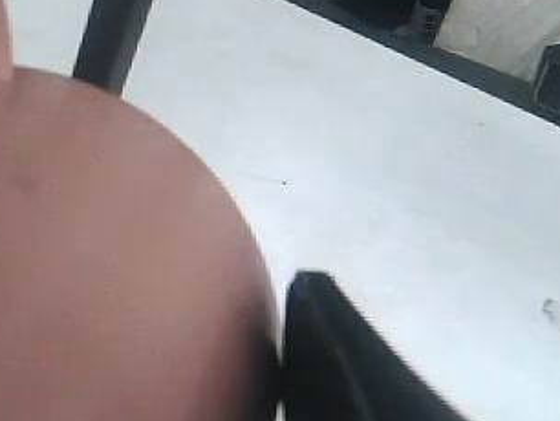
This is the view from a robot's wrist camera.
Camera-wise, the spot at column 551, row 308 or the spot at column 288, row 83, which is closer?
the spot at column 551, row 308
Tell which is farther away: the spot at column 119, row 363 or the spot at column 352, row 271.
the spot at column 352, row 271
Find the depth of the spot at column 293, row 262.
approximately 0.493 m
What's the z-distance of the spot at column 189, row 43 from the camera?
approximately 0.622 m
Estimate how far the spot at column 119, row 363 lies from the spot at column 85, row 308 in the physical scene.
approximately 0.006 m
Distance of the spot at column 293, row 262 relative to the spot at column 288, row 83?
approximately 0.175 m
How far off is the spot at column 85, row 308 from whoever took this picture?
approximately 0.086 m
